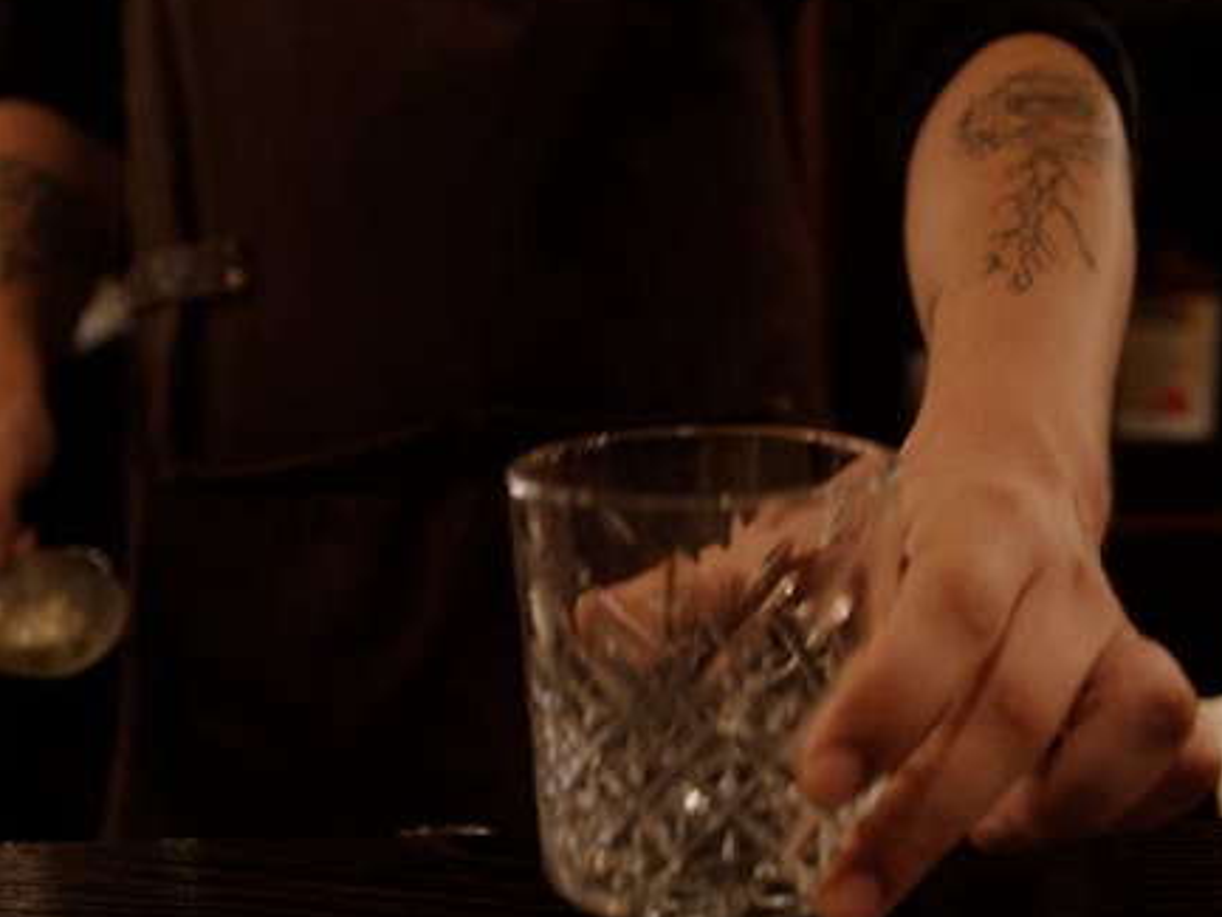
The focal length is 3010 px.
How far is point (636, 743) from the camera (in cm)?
63.6
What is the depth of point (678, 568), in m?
0.634
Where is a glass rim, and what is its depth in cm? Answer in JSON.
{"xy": [681, 433], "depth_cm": 69.1}
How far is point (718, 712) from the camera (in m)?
0.636
